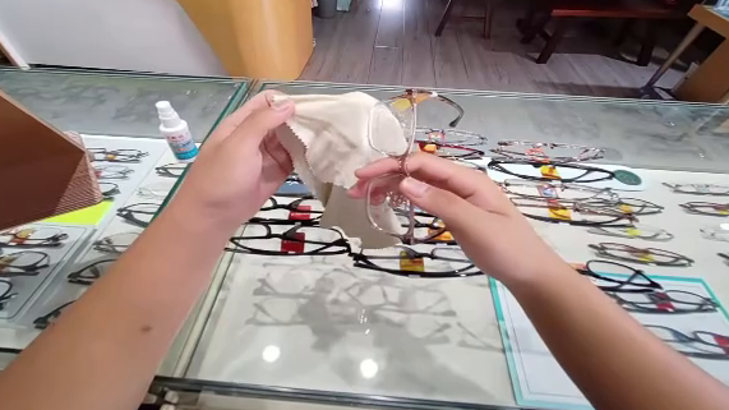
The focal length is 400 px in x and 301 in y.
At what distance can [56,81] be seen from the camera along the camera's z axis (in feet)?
3.146

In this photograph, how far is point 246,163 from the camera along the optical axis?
26.8 centimetres

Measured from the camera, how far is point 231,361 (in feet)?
1.868

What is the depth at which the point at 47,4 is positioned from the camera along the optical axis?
5.263 ft

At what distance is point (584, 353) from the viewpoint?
30.1 cm

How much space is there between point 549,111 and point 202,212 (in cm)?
92.8

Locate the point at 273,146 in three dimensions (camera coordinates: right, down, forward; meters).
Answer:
(-0.073, -0.061, 0.310)

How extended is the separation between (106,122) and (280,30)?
47.05 inches

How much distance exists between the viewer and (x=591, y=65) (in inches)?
102.40

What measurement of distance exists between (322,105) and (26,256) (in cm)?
62.9

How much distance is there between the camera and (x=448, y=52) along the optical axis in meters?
2.530

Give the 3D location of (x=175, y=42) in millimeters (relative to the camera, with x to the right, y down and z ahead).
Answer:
(-951, -1051, 1740)

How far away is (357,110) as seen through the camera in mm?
277

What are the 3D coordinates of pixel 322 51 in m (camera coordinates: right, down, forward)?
(-0.269, -1.283, 2.303)

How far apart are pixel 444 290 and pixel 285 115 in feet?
1.580

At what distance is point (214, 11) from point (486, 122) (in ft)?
5.132

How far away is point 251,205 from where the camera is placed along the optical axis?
1.019 feet
